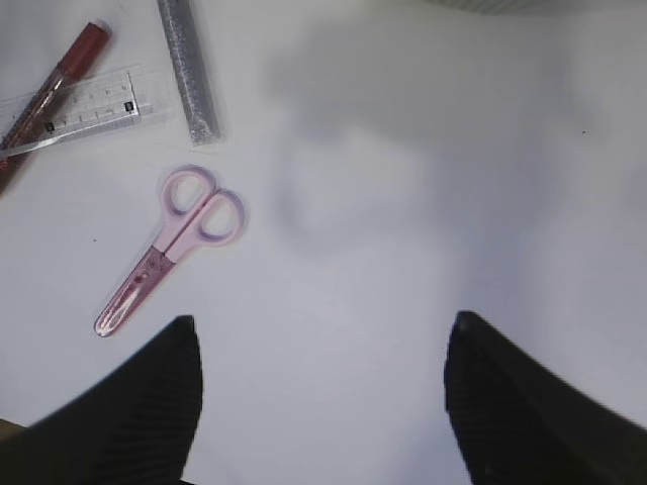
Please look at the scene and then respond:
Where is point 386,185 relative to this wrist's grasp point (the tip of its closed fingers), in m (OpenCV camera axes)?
(0.037, -0.048, 0.168)

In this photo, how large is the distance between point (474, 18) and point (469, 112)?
5.0cm

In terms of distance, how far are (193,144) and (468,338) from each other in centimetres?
22.7

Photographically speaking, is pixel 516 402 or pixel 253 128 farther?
pixel 253 128

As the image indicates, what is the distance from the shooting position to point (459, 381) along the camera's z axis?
10.9cm

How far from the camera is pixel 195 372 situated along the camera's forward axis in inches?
4.45

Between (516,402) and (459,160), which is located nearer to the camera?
(516,402)

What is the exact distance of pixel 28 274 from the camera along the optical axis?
1.043 ft

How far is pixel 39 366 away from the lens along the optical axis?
0.325 metres

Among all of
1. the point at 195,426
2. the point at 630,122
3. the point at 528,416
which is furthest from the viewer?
the point at 630,122

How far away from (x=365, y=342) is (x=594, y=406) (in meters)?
0.229

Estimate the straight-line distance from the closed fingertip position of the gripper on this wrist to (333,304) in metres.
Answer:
0.182

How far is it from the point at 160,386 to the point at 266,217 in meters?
0.209

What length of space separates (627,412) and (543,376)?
261 mm

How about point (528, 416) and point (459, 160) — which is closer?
point (528, 416)

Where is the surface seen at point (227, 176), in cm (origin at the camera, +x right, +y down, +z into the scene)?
(-5.9, -2.8, 29.7)

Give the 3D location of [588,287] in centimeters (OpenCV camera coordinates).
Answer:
(15.0, 3.7, 28.5)

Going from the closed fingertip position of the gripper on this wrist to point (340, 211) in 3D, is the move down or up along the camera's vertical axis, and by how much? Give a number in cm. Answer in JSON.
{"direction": "up", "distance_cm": 3.2}

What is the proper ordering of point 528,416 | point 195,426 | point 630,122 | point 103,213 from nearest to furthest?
1. point 528,416
2. point 195,426
3. point 630,122
4. point 103,213

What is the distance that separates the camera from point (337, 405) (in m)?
0.309

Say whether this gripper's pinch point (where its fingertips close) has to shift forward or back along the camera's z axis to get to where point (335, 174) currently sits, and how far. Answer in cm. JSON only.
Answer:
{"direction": "forward", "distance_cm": 17.0}

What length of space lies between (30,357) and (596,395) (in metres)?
0.352

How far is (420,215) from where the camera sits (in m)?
0.289

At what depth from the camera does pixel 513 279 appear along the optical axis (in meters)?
0.289

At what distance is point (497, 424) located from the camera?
0.090 metres

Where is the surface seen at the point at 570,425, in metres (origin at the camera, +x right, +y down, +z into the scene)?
(0.035, 0.029, 0.072)

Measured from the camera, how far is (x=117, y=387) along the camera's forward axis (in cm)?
8.5
